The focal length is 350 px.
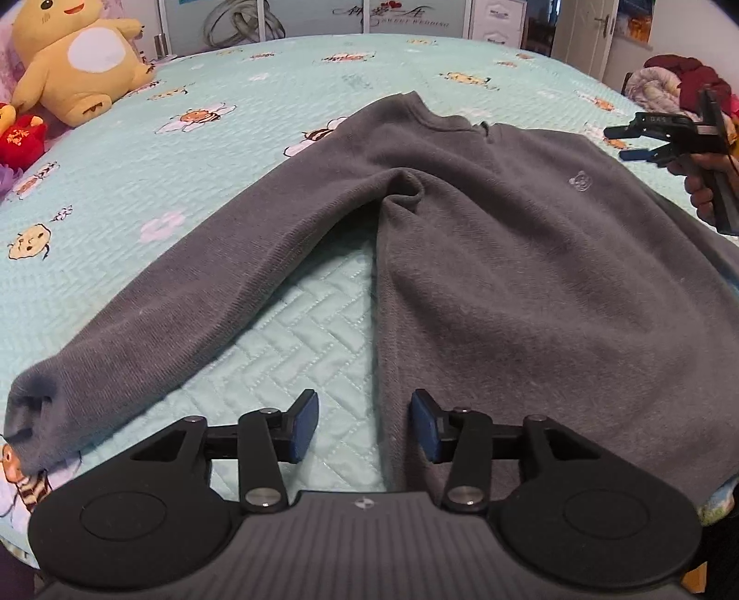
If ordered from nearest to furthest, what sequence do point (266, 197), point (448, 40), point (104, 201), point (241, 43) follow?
point (266, 197) → point (104, 201) → point (448, 40) → point (241, 43)

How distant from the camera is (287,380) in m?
0.195

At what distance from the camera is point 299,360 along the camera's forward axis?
20.3cm

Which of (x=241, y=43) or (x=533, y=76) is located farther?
(x=241, y=43)

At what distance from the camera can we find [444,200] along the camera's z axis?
9.15 inches

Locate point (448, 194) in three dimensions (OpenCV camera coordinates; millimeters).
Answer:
(61, -86, 233)

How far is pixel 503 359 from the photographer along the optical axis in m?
0.159

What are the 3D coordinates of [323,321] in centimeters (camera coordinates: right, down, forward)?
(-2.7, 0.5, 22.2)

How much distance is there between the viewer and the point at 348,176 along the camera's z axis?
28.7 centimetres

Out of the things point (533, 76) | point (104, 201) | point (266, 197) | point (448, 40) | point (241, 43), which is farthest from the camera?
point (241, 43)

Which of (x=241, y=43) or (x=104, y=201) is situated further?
(x=241, y=43)

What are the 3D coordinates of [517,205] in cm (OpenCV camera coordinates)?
(10.8, -7.7, 21.7)

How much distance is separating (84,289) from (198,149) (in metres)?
0.253

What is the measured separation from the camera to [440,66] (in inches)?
27.02

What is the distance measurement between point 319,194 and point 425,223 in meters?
0.092

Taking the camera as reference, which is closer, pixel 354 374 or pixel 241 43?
pixel 354 374

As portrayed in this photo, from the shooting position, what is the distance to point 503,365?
158 mm

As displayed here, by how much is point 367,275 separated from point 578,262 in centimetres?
14.6

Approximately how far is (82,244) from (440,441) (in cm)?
39.5

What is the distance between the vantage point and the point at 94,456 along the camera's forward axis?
0.153m

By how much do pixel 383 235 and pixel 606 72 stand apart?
2.868 metres

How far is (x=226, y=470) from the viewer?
14.1 centimetres

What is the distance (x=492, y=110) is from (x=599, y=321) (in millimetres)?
480
